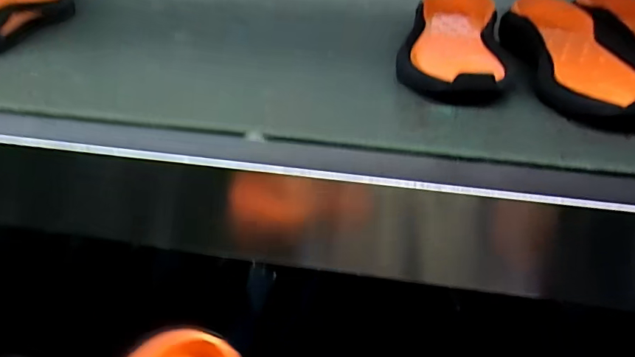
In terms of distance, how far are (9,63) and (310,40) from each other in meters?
0.350

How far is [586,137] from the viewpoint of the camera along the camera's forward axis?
38.6 cm

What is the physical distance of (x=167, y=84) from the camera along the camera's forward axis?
474 millimetres

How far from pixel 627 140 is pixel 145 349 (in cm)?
41.5

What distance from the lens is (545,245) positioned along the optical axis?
0.605m

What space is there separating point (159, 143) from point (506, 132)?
0.969ft

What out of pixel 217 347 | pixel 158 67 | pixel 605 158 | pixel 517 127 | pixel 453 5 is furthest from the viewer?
pixel 453 5

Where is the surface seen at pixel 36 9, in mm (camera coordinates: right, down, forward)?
(-345, -206, 569)

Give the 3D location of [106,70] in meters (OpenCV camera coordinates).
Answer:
(-0.223, -0.113, 0.485)

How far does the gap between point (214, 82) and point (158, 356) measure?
28.9cm

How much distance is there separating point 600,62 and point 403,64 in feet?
0.661

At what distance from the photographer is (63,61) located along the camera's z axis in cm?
49.6

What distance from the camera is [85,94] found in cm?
44.5

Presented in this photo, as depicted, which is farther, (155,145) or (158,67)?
(158,67)

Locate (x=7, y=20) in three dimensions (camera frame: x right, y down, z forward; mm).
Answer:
(-347, -176, 517)

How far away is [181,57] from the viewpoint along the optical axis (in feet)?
1.736

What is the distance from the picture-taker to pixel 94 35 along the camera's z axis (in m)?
0.565

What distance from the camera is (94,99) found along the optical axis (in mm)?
439

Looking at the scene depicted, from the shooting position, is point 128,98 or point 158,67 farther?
point 158,67

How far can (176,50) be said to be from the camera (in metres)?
0.547

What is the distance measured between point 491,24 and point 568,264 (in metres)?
0.347

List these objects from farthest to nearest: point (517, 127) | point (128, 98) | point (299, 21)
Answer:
point (299, 21) → point (128, 98) → point (517, 127)
